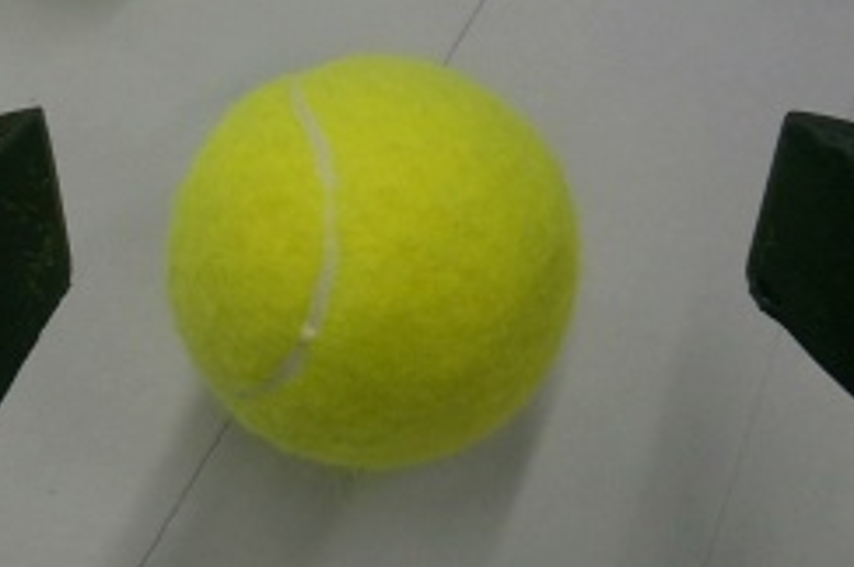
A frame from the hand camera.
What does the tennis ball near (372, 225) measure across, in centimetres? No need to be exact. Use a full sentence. In reality, the tennis ball near (372, 225) is 6cm wide.
